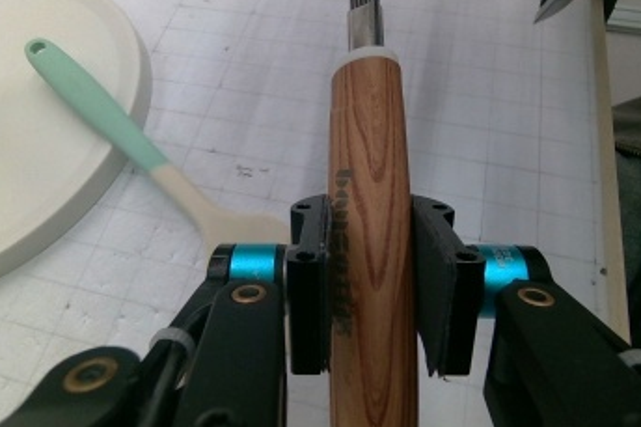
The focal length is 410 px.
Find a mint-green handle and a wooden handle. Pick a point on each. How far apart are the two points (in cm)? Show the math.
Mint-green handle: at (58, 69), depth: about 19.5 cm
Wooden handle: at (375, 362), depth: about 7.2 cm
Gap across the image: about 16.9 cm
Depth gap = 19.5 - 7.2 = 12.3 cm
Total distance = sqrt(gap across the image^2 + depth gap^2) = sqrt(16.9^2 + 12.3^2) = 20.9 cm
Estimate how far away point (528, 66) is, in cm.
21.4
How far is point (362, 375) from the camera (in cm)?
7.2
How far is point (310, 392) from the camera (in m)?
0.15
